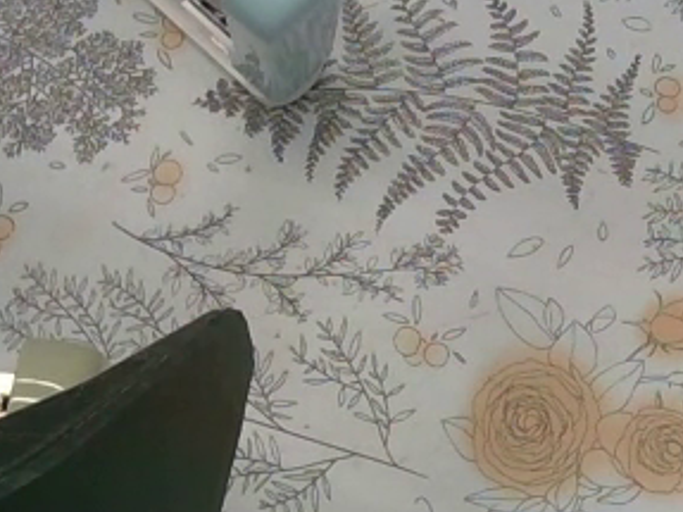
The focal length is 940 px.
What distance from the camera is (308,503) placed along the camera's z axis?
301mm

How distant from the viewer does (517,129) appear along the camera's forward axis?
1.044 feet

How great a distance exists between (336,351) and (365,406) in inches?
0.80

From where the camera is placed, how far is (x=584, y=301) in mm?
298

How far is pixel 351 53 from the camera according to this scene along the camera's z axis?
0.339 meters

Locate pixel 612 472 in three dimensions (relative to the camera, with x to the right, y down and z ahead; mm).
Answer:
(84, 67, 283)

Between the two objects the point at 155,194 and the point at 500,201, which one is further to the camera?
the point at 155,194

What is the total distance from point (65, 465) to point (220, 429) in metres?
0.048

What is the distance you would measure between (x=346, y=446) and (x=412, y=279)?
2.26 inches

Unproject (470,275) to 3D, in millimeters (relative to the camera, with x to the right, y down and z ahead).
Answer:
(43, 6, 308)

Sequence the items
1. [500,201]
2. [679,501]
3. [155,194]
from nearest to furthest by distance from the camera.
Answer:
[679,501], [500,201], [155,194]

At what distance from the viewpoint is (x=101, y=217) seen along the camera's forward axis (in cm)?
34.1

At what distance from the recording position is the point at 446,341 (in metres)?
0.304

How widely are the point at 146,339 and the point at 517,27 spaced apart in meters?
0.167

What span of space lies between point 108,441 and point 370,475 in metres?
0.205

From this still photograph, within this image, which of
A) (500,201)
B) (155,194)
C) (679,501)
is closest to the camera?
(679,501)

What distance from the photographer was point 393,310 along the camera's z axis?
1.019ft

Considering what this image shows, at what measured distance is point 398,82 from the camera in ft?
1.089

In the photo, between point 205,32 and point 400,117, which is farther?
point 205,32

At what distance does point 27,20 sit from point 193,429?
283 mm

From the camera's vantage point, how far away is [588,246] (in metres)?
0.302

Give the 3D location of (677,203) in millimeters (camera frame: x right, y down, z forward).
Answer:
(112, -17, 300)
